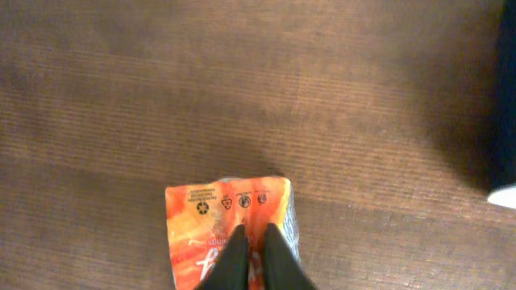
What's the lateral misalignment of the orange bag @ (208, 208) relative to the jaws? left 1.7 cm
